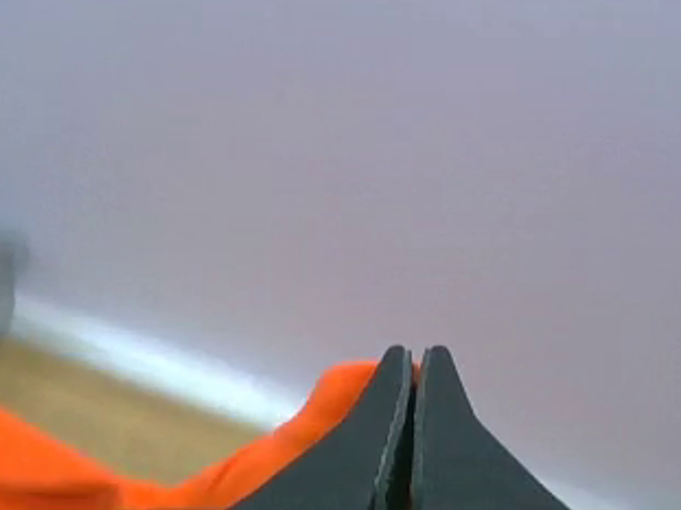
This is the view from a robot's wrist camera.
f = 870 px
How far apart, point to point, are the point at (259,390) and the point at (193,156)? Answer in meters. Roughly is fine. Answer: 0.25 meters.
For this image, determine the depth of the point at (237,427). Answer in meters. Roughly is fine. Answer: 0.81 meters.
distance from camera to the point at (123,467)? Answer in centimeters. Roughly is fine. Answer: 77 centimeters.
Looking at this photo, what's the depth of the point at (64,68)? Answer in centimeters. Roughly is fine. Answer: 71 centimeters.
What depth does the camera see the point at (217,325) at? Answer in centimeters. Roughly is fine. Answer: 83 centimeters.
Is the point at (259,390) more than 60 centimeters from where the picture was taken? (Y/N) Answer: Y.
